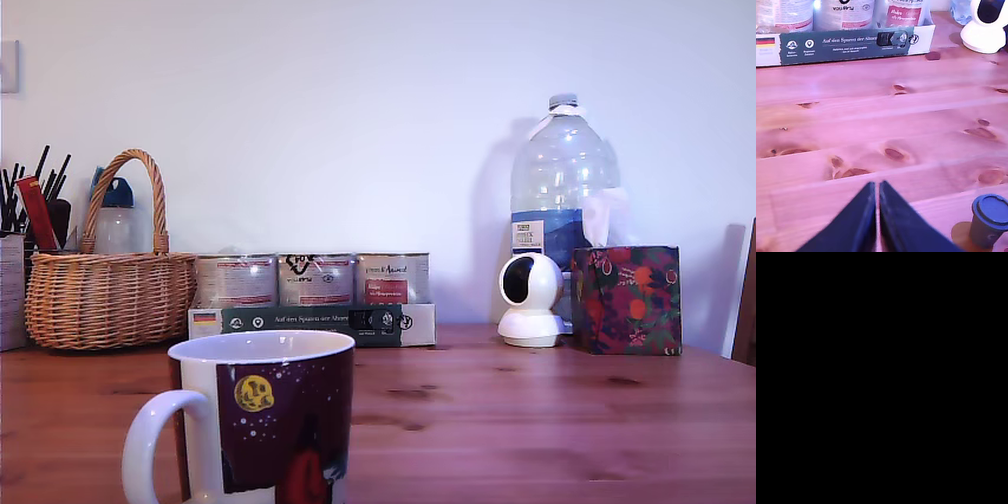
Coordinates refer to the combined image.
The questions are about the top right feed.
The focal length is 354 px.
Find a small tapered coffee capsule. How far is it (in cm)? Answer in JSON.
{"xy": [991, 221], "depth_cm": 29.5}
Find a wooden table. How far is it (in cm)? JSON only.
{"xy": [843, 119], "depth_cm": 44.6}
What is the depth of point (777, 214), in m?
0.322
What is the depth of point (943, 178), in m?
0.385
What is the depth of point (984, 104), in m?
0.517
